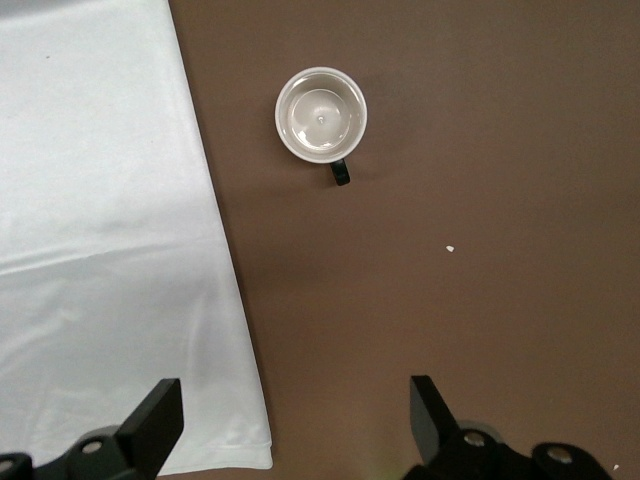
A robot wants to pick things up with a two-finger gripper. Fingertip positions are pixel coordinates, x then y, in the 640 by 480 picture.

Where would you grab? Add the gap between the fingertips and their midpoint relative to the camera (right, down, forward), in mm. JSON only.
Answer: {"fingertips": [[269, 101], [295, 119]], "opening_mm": 34, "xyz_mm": [-45, -147, 435]}

